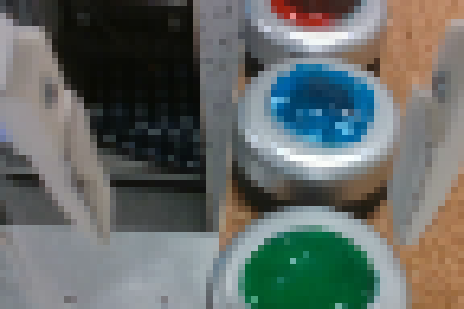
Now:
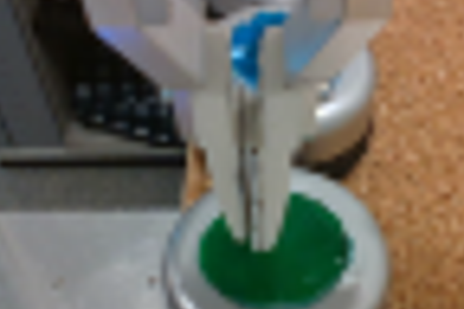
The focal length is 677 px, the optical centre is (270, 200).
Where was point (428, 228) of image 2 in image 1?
[444, 267]
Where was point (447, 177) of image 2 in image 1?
[462, 221]
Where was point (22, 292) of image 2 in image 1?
[36, 306]
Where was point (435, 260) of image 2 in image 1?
[448, 297]
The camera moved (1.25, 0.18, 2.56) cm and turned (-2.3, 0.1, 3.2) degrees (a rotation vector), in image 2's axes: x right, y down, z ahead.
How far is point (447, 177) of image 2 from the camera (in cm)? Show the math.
Match in image 1: (462, 221)
Lens distortion: small
With the camera's turn undone = (462, 221) rotated by (2.3, -0.1, -3.2) degrees = (461, 183)
Parallax in x = 461 - 447 = 14 px
Pixels from centre = 461 - 270 = 191 px
Depth = (focal length · move right - pixels from centre · move ahead) / parallax = (677 · 1.25 - 191 · 2.56) / 14 = (846.25 - 488.96) / 14 = 357.29 / 14 = 25.5 cm
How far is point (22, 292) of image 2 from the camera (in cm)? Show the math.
Match in image 1: (36, 306)
Lens distortion: small
With the camera's turn undone = (36, 306) rotated by (2.3, -0.1, -3.2) degrees = (42, 291)
Parallax in x = 42 - 22 = 20 px
Pixels from centre = 42 - 270 = -228 px
Depth = (focal length · move right - pixels from centre · move ahead) / parallax = (677 · 1.25 - (-228) · 2.56) / 20 = (846.25 - (-583.68)) / 20 = 1429.93 / 20 = 71.5 cm
